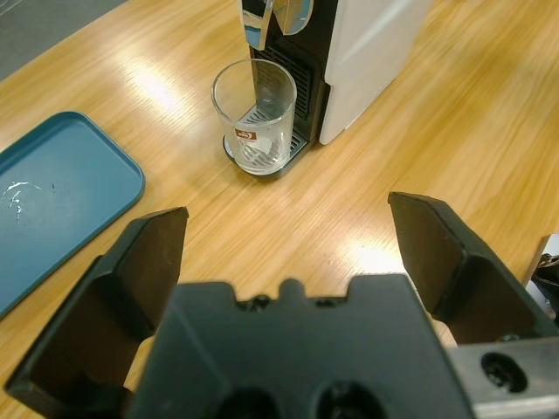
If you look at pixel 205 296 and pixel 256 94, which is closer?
pixel 205 296

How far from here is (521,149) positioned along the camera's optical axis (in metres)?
0.343

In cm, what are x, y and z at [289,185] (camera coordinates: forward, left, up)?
(31.3, -0.5, 4.9)

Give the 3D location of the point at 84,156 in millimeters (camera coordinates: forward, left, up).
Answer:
(311, 243, 84)

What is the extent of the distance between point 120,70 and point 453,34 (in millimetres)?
517

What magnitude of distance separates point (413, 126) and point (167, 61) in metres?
0.357

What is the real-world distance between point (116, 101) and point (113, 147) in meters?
0.080

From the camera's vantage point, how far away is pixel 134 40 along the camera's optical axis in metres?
0.382

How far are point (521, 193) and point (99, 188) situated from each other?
1.677 ft

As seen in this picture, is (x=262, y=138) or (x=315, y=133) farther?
(x=315, y=133)

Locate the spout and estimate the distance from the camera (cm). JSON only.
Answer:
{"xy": [259, 26], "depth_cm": 18.5}

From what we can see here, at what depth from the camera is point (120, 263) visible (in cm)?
7.4

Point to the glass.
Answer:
(255, 113)

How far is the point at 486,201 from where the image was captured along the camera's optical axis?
31.5 cm

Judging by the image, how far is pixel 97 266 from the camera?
73mm

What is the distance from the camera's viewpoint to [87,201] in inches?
11.53

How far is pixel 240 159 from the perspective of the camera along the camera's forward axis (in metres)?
0.267

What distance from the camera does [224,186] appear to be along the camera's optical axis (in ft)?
1.014

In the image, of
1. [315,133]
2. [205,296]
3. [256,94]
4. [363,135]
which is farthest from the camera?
[363,135]
